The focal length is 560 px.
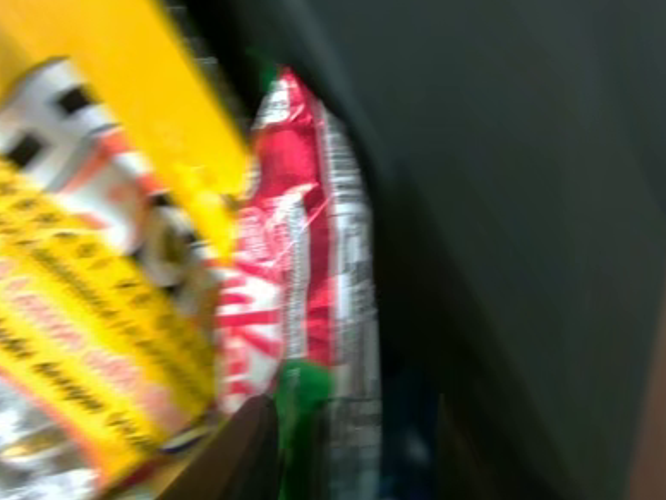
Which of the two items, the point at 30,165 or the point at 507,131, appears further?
the point at 507,131

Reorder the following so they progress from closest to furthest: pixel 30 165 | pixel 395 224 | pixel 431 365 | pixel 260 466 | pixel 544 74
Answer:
pixel 260 466 < pixel 30 165 < pixel 395 224 < pixel 431 365 < pixel 544 74

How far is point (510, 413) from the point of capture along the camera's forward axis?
145 mm

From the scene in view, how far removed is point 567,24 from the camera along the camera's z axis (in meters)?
0.228

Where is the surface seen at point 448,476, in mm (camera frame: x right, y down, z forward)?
(15, 29, 72)

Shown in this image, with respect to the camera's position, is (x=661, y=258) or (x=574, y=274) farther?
(x=661, y=258)

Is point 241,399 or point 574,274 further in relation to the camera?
point 574,274

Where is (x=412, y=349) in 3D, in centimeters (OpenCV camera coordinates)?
(2.4, 3.0, 17.0)

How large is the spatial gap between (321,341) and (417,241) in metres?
0.042

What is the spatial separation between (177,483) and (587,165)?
194mm

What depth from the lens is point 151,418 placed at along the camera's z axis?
0.421 ft

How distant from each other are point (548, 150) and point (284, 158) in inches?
4.69

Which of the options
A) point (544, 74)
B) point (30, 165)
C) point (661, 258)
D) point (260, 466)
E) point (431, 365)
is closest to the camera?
point (260, 466)

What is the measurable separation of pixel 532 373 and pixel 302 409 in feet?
0.255

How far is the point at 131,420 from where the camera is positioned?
12.6 cm

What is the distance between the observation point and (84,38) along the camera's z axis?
0.099 meters

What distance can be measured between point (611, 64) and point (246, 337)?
0.232 metres

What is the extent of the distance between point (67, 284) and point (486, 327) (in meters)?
0.096

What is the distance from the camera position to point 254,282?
0.108 metres

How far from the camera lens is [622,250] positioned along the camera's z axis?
21.8cm

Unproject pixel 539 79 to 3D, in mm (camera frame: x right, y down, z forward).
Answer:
(74, -61, 195)

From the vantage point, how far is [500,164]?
0.161 metres

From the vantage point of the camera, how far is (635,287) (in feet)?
0.728
